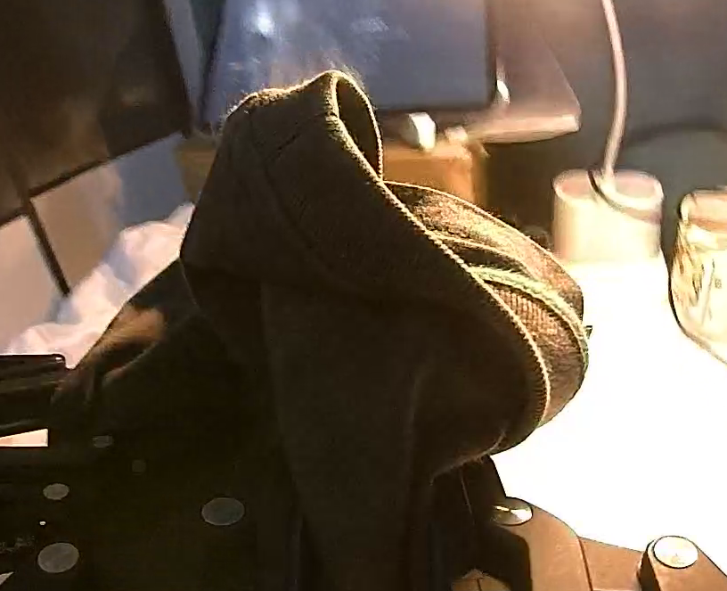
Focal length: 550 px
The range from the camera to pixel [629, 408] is 31.5 cm.
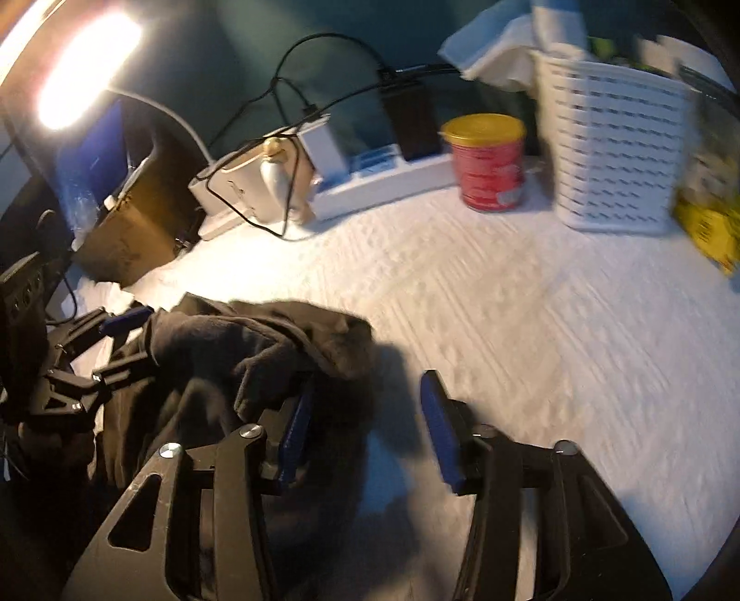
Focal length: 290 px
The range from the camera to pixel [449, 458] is 7.4 cm.
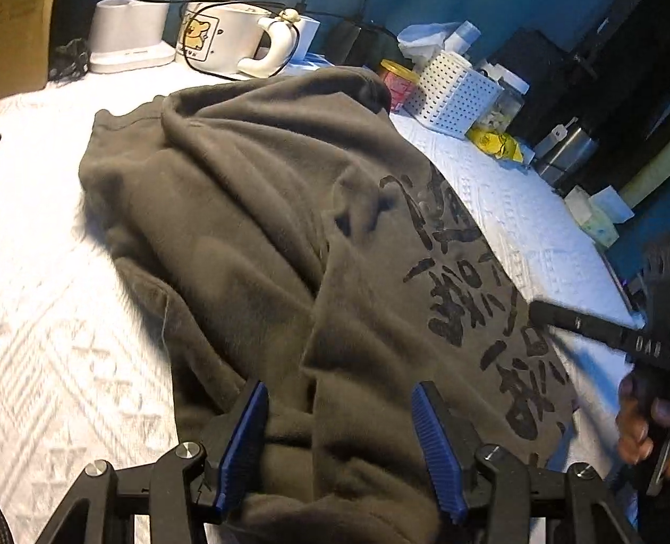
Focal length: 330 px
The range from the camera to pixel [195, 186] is 14.3 cm.
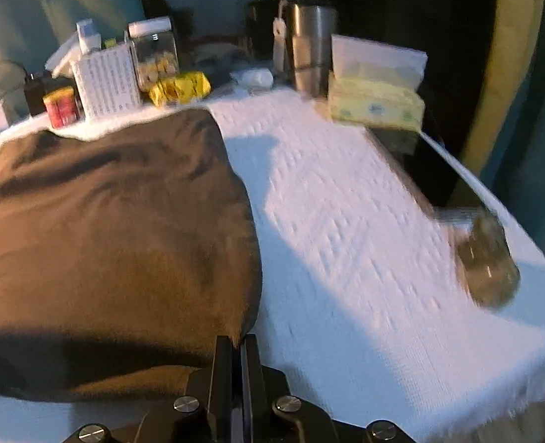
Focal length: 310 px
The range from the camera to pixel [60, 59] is 38.7 cm.
